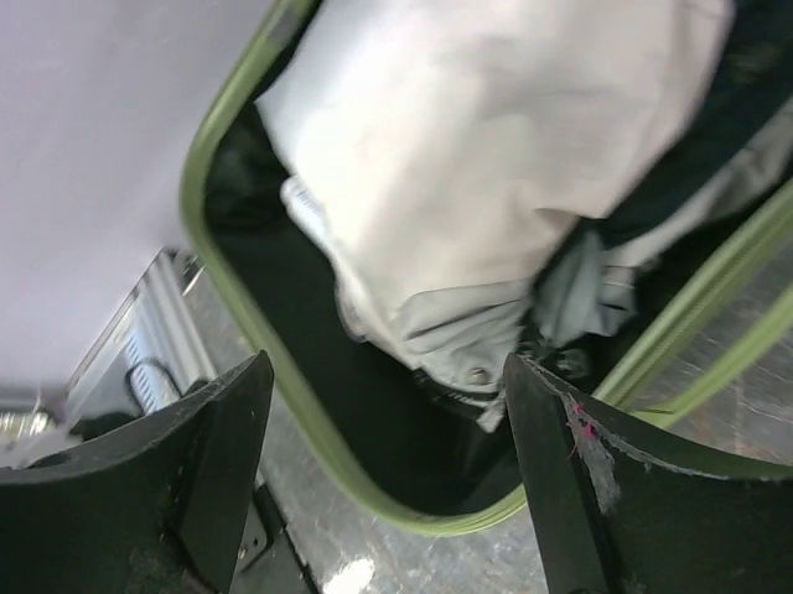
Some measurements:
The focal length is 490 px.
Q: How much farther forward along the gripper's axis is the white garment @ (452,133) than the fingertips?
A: Approx. 13.7 centimeters.
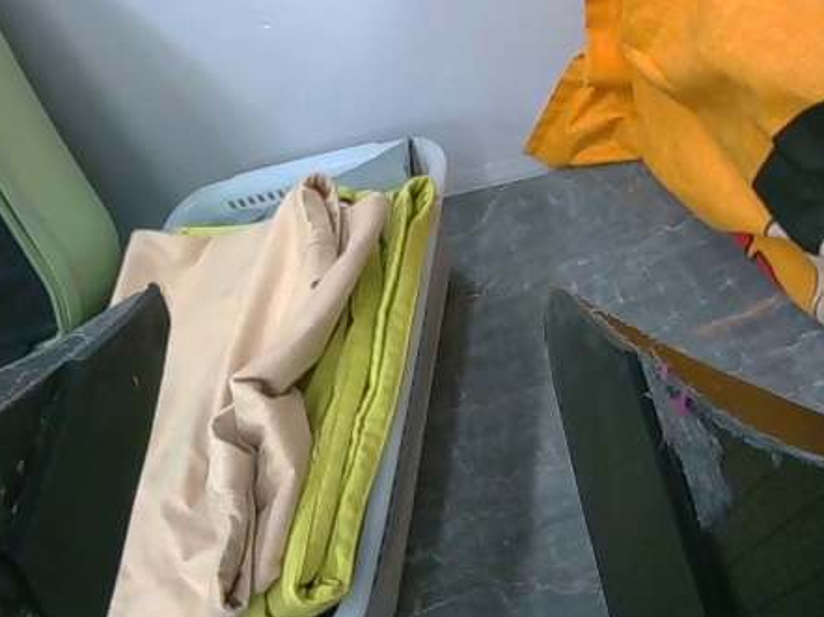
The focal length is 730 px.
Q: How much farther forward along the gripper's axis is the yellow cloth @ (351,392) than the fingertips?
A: Approx. 9.9 centimeters.
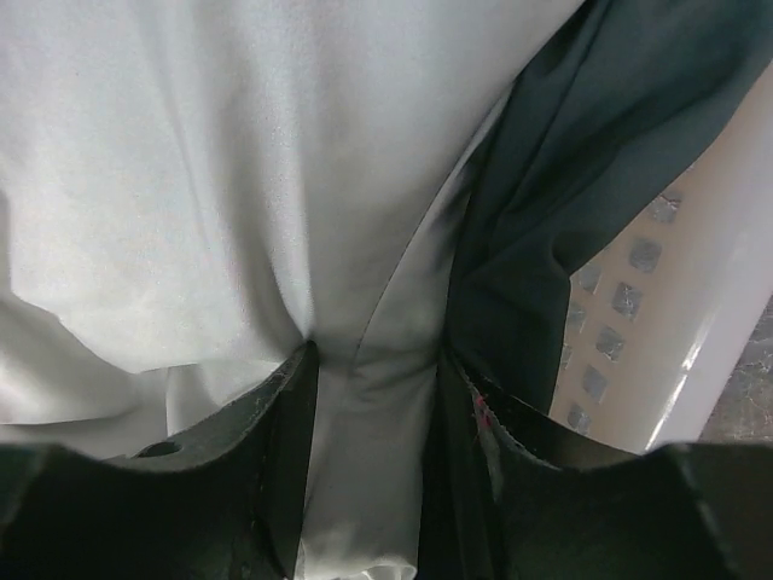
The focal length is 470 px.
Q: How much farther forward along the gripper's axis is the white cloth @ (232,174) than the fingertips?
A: Approx. 1.1 centimeters.
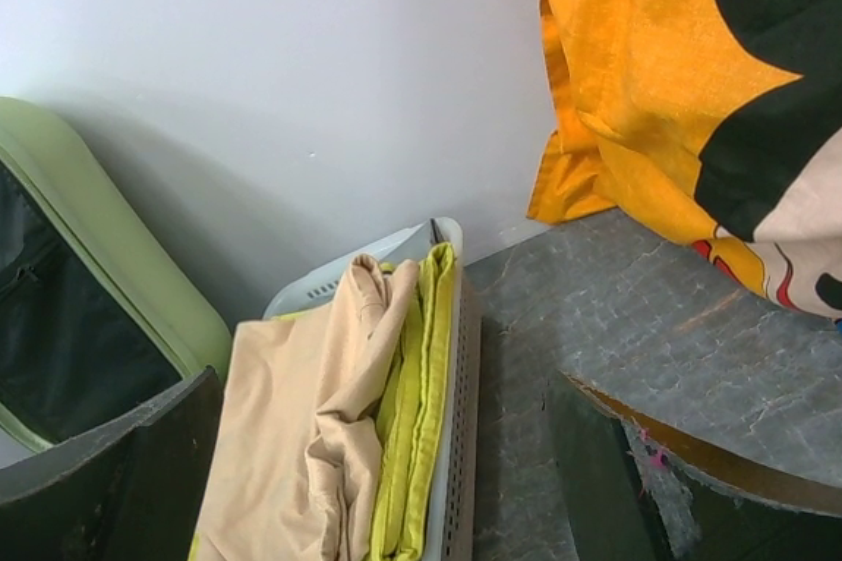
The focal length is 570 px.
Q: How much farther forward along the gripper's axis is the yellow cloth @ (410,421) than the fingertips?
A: Approx. 11.6 centimeters.
